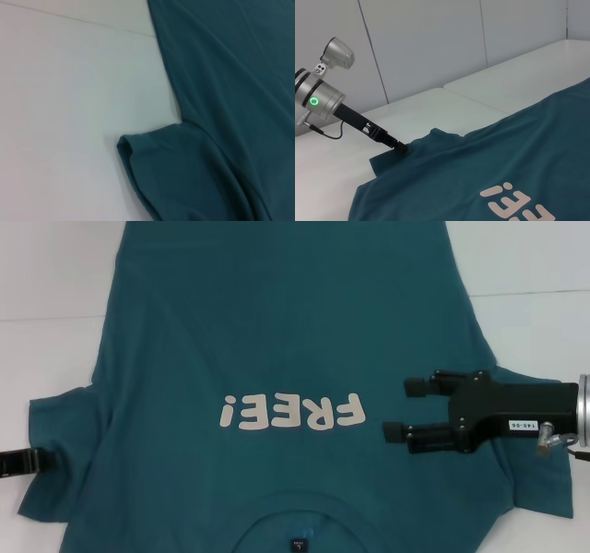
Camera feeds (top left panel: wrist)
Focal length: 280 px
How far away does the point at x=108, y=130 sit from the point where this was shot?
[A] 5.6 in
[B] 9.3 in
B
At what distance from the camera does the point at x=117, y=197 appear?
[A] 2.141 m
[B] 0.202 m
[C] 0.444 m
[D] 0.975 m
B
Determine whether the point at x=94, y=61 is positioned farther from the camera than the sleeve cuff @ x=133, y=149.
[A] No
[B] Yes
B
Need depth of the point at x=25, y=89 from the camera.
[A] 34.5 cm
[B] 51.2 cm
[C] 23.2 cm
C
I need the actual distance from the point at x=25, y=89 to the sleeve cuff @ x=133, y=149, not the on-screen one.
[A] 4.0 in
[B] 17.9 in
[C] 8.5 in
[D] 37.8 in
A
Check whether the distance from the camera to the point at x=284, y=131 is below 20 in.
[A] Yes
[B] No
A
